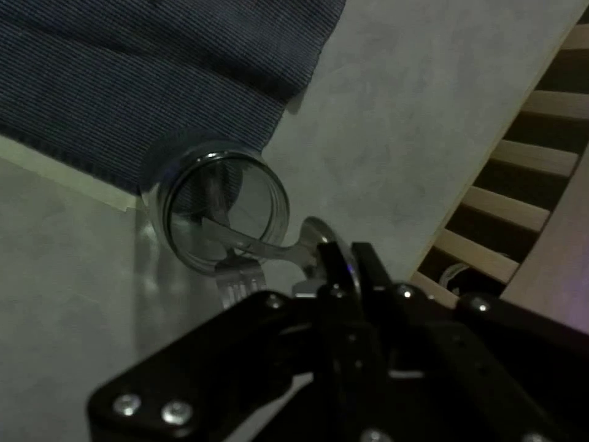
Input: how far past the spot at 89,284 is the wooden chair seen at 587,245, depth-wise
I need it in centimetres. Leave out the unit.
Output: 8.2
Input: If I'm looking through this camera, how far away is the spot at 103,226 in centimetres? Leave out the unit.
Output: 34.5
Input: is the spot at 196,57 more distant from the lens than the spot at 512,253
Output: no
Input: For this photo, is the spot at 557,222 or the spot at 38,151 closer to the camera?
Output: spot at 38,151
